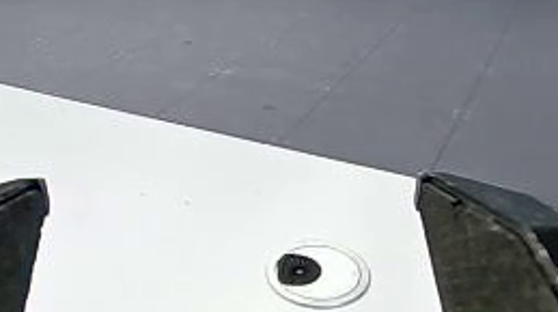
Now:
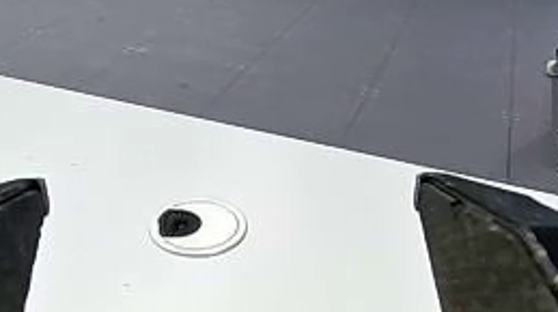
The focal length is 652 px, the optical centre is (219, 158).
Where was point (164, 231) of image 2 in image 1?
[283, 278]
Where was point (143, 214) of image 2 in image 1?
[258, 258]
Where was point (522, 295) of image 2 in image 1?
on the gripper
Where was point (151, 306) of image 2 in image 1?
out of view
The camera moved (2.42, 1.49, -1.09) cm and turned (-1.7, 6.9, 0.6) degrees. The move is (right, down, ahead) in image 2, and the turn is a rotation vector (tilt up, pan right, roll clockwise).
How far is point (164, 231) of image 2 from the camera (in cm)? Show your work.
Match in image 1: (283, 278)
Lens distortion: small
With the camera's turn undone = (283, 278) rotated by (1.7, -6.9, -0.6) degrees = (205, 257)
Parallax in x = 205 - 164 = 41 px
Pixels from centre = 205 - 219 = -14 px
Depth = (focal length * move right - pixels from centre * move ahead) / parallax = (652 * 2.42 - (-14) * (-1.09)) / 41 = (1577.84 - 15.26) / 41 = 1562.58 / 41 = 38.1 cm
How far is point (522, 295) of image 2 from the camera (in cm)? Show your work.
Match in image 1: it moves with the camera, so can't triangulate
Depth ~ 6.9 cm
